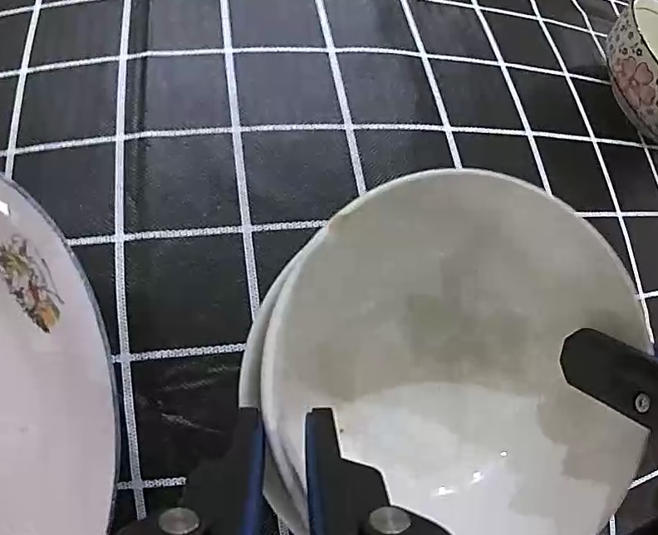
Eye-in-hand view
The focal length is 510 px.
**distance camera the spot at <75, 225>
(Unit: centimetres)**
18.5

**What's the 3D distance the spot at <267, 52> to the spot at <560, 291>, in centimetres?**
17.1

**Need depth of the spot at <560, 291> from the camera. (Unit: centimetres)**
15.3

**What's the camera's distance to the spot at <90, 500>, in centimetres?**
13.4

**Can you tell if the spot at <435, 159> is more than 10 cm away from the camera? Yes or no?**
yes

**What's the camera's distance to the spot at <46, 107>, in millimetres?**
198

